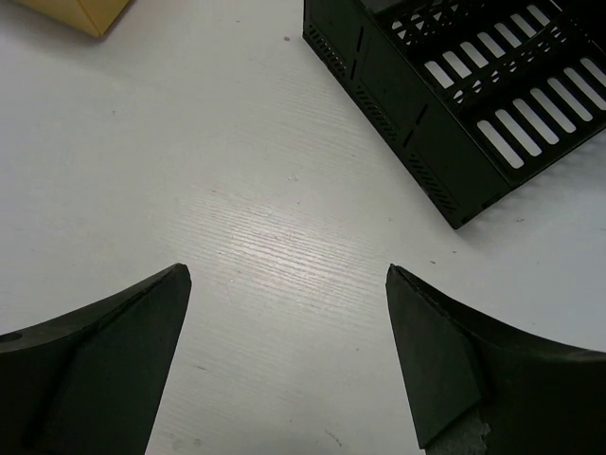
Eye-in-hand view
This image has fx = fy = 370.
is point x=525, y=423 nearer to camera compared to point x=409, y=177
Answer yes or no.

Yes

Estimate the distance between the camera and point x=212, y=270. Measure in cm. Roughly is fine. Don't use digits.

Thirty-one centimetres

How far into the scene is point x=325, y=419, counting from the camera? Measure in cm. Roughly is fine. Don't use digits.

Twenty-eight centimetres

What's the spatial distance between point x=525, y=423 and point x=416, y=155? Measure in cm. Roughly is fine. Don't use digits.

Twenty-eight centimetres

From this vantage point, how far off is point x=416, y=155? Measure in cm. Roughly is fine. Don't use digits.

Thirty-two centimetres

What is the distance between point x=377, y=267 and point x=325, y=419, measured point to point? Measure in cm. Roughly is fine. Don't use digits.

Thirteen centimetres

